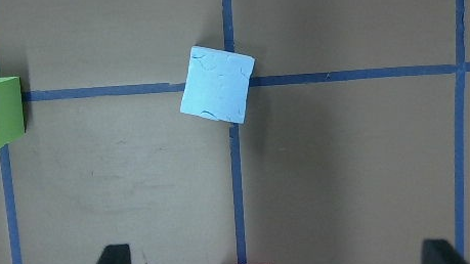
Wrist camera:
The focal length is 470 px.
Operator: State the lateral offset of the pale sky-blue foam cube with respect to the gripper tips. Use a full sentence.
Robot: Measured sideways from the fingers, the position of the pale sky-blue foam cube is 0.031m left.
Operator: How far ahead of your fingertips is the pale sky-blue foam cube, counting only the way the gripper faces? Use a full sentence.
Robot: Along where the gripper points, the separation between its tips and the pale sky-blue foam cube is 0.275m.
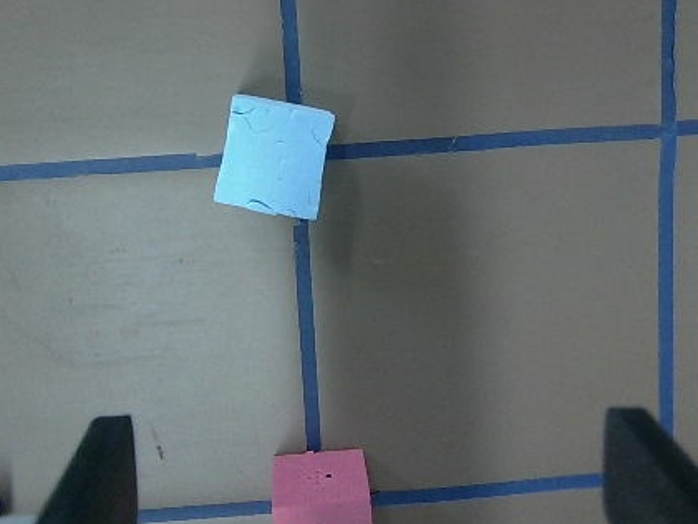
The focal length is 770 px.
Operator: State the lateral offset of the pale sky-blue foam cube with respect to the gripper tips. Use a full sentence.
Robot: Measured sideways from the fingers, the position of the pale sky-blue foam cube is 0.032m left.
Operator: How far ahead of your fingertips is the pale sky-blue foam cube, counting only the way the gripper faces? Use a full sentence.
Robot: Along where the gripper points, the separation between its tips and the pale sky-blue foam cube is 0.273m.
